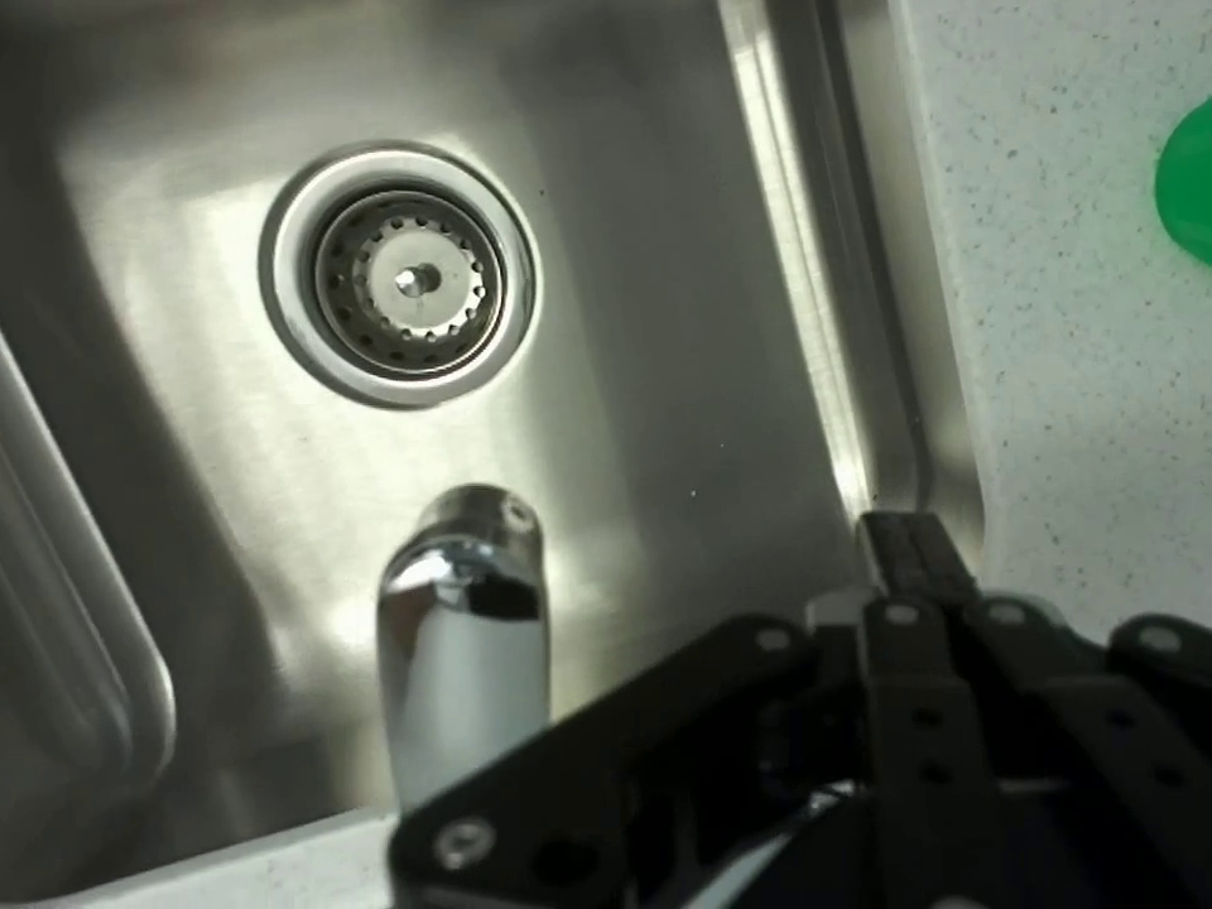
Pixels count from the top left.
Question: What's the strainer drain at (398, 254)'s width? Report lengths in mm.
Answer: approximately 114mm

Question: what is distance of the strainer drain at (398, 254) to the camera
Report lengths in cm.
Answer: approximately 43.0cm

